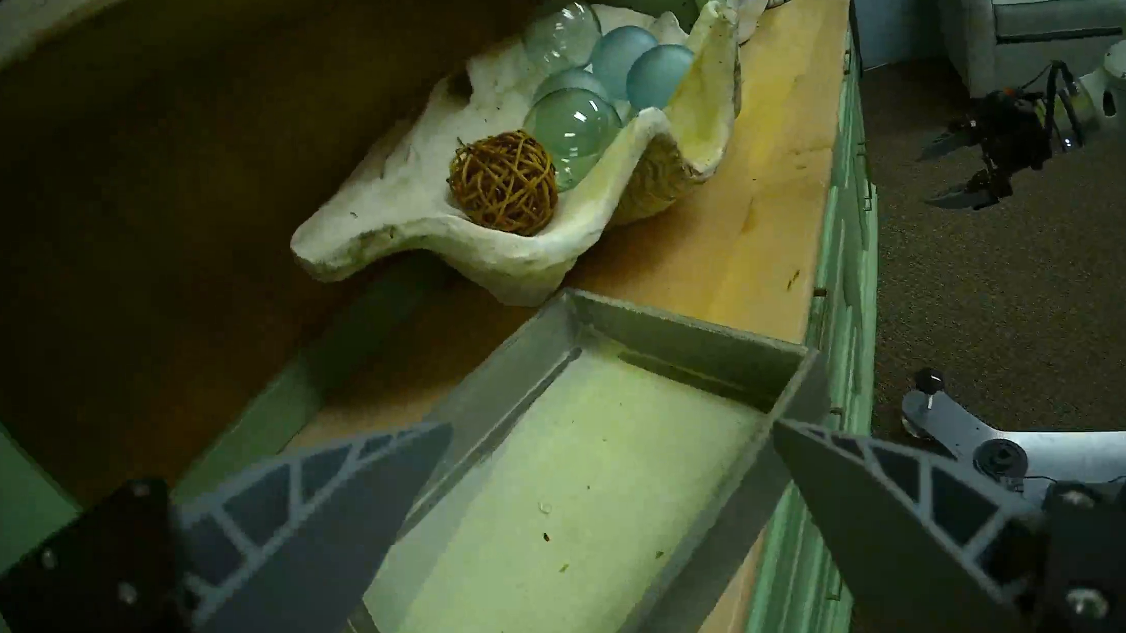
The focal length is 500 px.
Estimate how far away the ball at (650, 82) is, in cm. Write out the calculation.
True size ≈ 7.8 cm
Endpoints: (634, 108), (675, 44)
Size in the image = √((675 − 634)² + (108 − 44)²) = 76 px
Distance from the camera = focal length × true size / size in the image = 500 × 7.8 / 76 = 51.3 cm
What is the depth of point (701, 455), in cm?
28.3
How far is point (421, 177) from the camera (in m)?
0.461
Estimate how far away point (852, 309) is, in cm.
86.5
